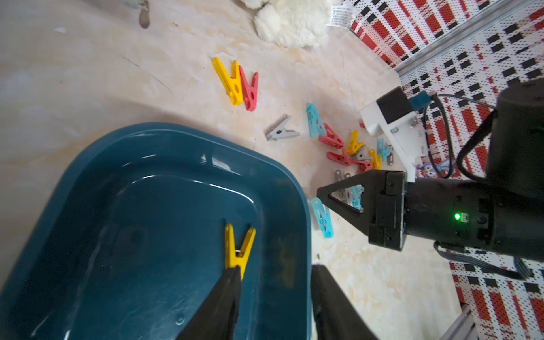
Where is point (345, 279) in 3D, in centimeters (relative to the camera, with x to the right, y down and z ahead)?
(10.2, 15.0, 27.5)

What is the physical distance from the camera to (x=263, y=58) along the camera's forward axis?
28.8 cm

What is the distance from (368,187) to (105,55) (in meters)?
0.27

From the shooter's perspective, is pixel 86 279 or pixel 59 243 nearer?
pixel 59 243

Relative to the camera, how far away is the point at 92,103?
0.505 feet

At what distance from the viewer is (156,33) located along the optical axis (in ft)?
0.65

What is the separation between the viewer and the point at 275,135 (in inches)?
9.78

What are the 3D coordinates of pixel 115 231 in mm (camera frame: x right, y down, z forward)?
(-118, 44, 141)

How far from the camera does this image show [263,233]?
8.12 inches

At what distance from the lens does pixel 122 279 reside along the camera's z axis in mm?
137

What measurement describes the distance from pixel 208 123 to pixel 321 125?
18.4cm

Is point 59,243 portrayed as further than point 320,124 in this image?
No

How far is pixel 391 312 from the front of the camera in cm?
31.9

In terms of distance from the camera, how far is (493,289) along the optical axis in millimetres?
499

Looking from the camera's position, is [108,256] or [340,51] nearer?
[108,256]

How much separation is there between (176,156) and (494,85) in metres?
0.83

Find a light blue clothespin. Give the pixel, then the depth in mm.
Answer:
(322, 218), 263 mm

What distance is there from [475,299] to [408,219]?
0.62m
